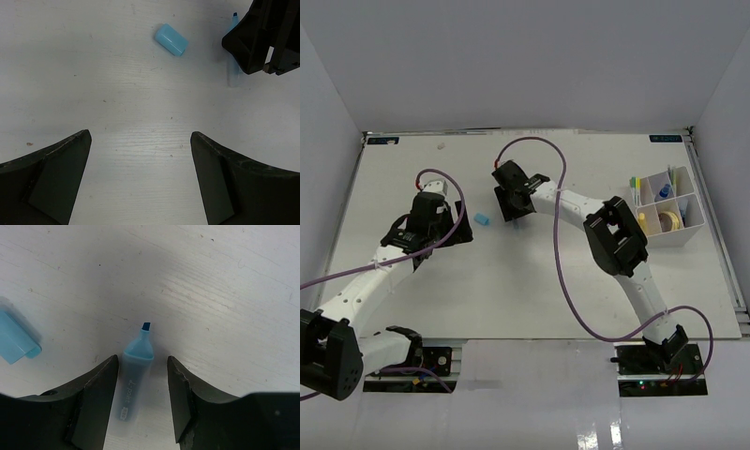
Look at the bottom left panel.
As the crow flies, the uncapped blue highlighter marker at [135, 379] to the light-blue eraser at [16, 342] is 9 cm.
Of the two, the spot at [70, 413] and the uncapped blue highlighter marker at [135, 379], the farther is the uncapped blue highlighter marker at [135, 379].
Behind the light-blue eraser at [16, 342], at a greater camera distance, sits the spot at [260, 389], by 3 cm.
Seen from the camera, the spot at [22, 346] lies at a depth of 13 cm.
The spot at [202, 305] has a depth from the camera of 14 cm.
